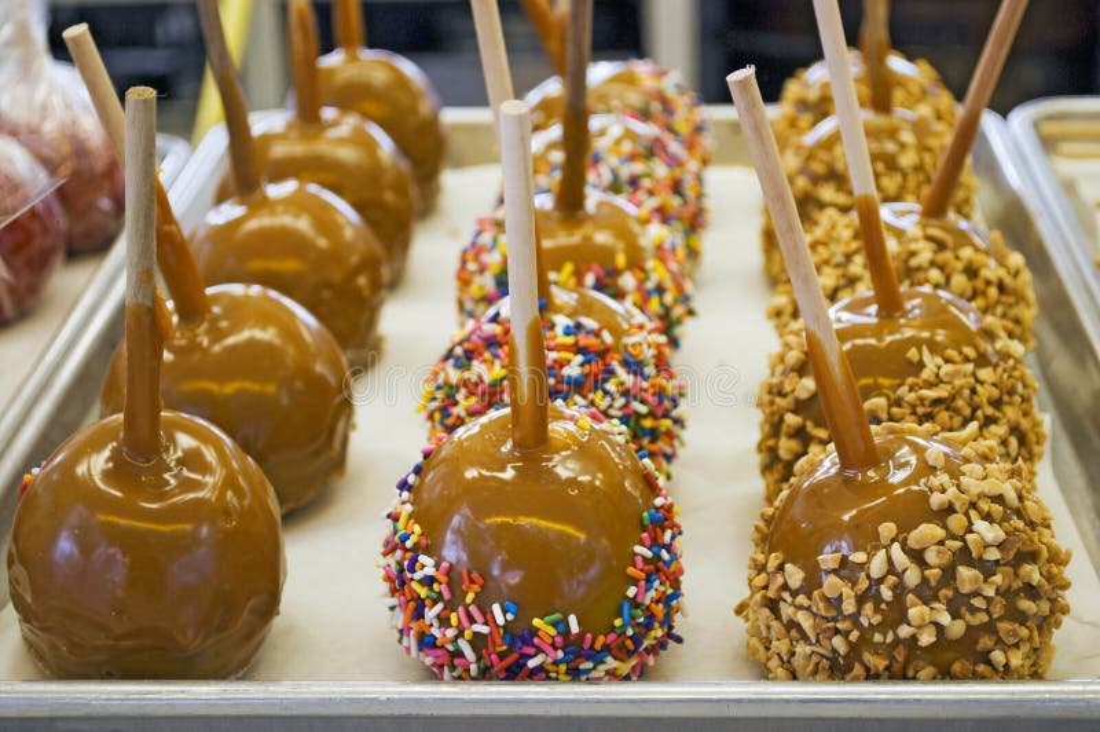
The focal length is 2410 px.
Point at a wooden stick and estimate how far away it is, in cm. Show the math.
Pixel: (806, 286)
Endpoints: (740, 72), (864, 468)
Apparent span = sqrt((864 - 740)**2 + (468 - 72)**2) = 415 px
Physical span ~ 10.8 cm
Depth = focal length * physical span / apparent span = 2410 * 10.8 / 415 = 62.7 cm
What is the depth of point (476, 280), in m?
0.818
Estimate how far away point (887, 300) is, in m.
0.705
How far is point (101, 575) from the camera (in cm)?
63.1
